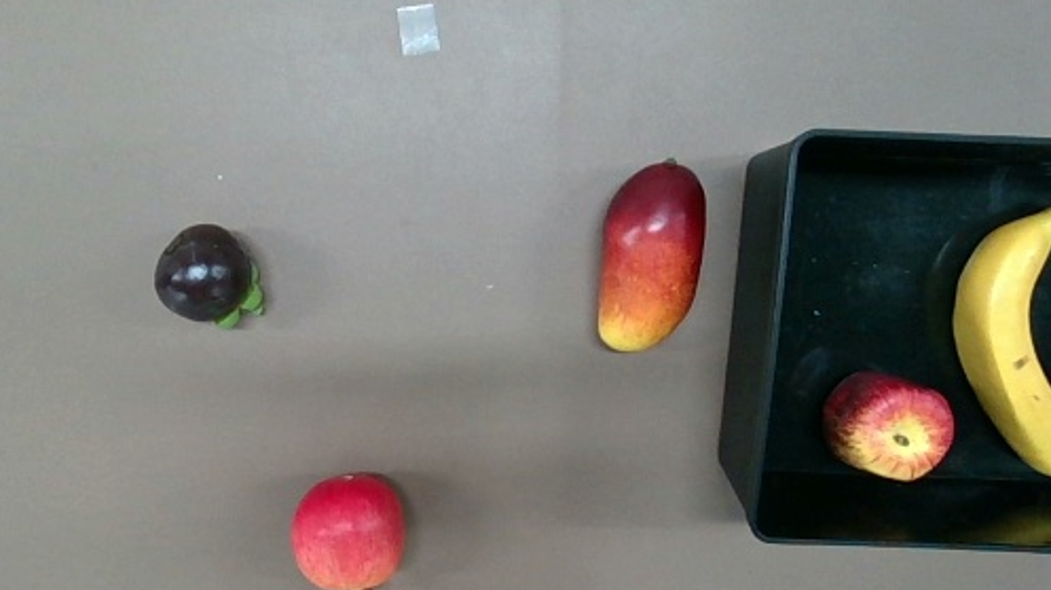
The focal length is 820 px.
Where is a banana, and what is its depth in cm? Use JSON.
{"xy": [1018, 345], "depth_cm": 52.4}
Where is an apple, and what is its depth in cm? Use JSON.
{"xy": [887, 426], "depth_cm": 50.9}
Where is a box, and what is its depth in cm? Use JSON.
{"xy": [760, 358], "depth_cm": 48.1}
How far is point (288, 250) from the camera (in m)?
0.56
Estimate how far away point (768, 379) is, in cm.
47.1
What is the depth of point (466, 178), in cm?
54.7
